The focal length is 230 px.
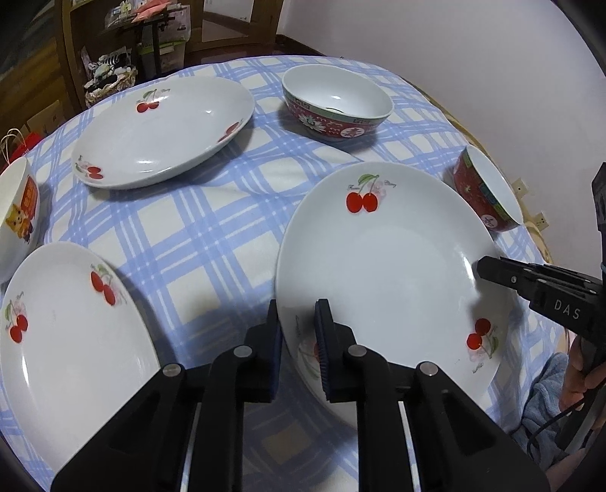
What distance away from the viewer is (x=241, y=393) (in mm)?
63

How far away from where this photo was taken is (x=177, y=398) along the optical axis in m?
0.05

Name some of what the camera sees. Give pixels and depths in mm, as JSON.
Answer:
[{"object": "plate", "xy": [386, 265], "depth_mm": 155}]

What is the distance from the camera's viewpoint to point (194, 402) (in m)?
0.06

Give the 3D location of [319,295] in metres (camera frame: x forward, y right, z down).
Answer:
(0.133, 0.011, 0.028)

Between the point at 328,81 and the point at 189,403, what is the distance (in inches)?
11.68

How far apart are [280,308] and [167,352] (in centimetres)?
7.9

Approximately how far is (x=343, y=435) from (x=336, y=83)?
0.33 meters

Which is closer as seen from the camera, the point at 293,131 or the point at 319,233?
the point at 319,233

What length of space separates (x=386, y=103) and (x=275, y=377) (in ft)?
0.83

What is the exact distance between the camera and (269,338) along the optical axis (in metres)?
0.09

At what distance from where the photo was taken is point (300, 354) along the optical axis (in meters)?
0.10

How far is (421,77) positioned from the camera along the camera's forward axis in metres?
0.86

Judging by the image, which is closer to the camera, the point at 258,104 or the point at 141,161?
the point at 141,161

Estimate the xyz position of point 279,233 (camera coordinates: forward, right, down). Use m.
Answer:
(0.155, -0.014, -0.009)

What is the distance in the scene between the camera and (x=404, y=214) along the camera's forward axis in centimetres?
16.8

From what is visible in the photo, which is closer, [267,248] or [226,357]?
[226,357]

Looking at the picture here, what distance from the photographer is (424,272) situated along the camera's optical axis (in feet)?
0.52
